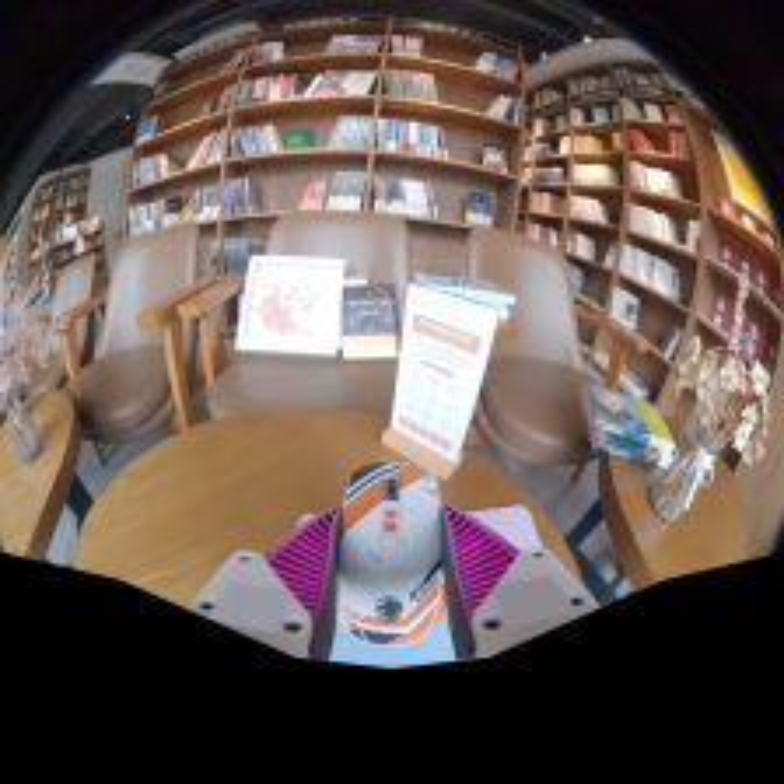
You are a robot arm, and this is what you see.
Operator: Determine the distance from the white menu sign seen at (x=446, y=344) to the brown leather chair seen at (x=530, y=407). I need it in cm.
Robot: It comes to 48.1 cm.
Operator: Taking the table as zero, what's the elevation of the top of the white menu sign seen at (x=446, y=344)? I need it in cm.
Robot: It reaches 20.0 cm.
